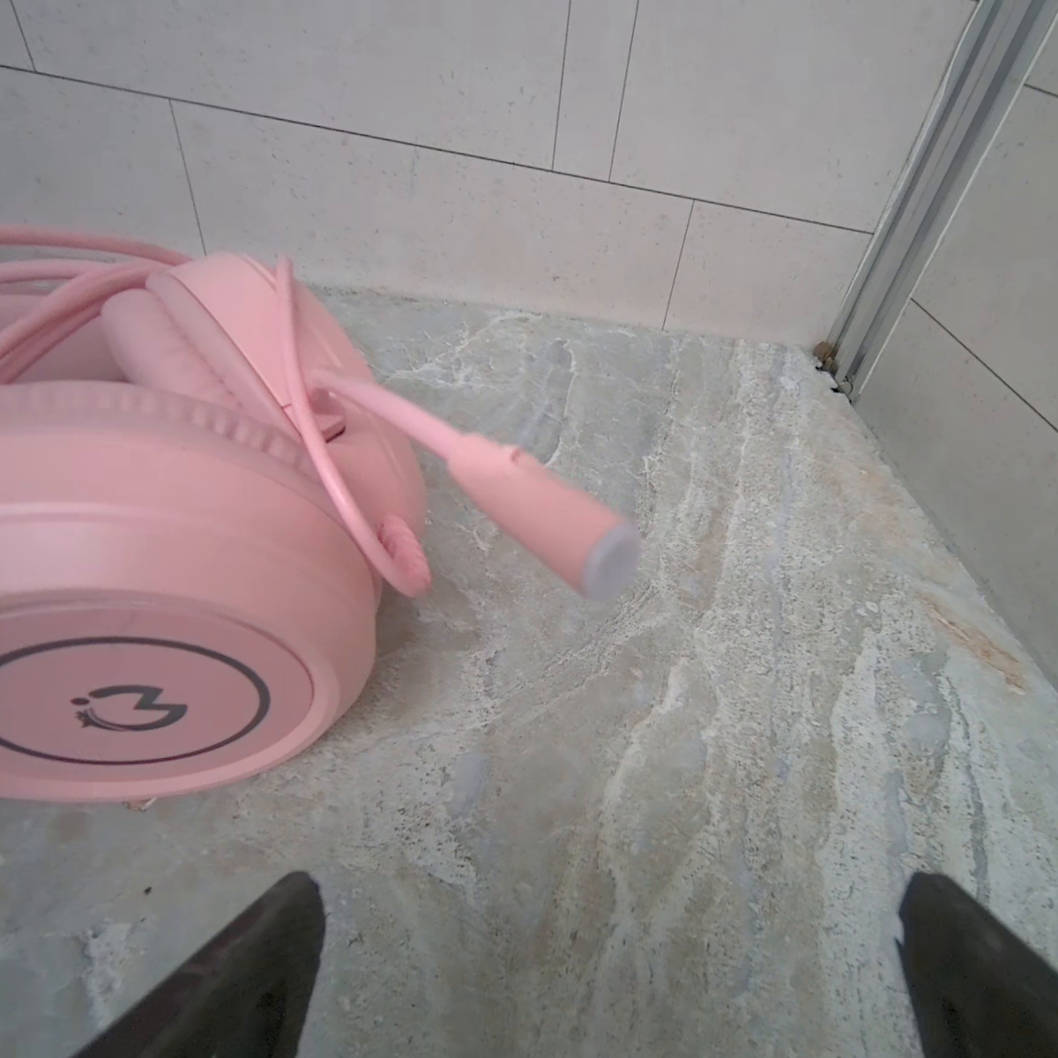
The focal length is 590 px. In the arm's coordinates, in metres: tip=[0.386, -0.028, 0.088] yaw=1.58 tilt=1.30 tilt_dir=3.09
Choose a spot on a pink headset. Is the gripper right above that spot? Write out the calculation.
Pink headset: at (88, 563)
Going straight down, the gripper lands at: (543, 1036)
Error right in the image ≈ -0.095 m
Error up in the image ≈ 0.045 m
Image right, in the arm's axes = (cos(yaw), sin(yaw)) = (cos(1.58), sin(1.58)) = (-0.009, 1.000)
Image up, in the arm's axes = (-sin(yaw), cos(yaw)) = (-1.000, -0.009)
Move = error right × image right + error up × image up = -0.095 × (-0.009, 1.000) + 0.045 × (-1.000, -0.009) = (-0.044, -0.095) m
New position = tip + move = (0.386, -0.028) + (-0.044, -0.095) = (0.342, -0.123) m
Distance to move = √((-0.044)² + (-0.095)²) = 0.105 m
Lined up (within 0.02 m)? 0.105 ≥ 0.02, so no
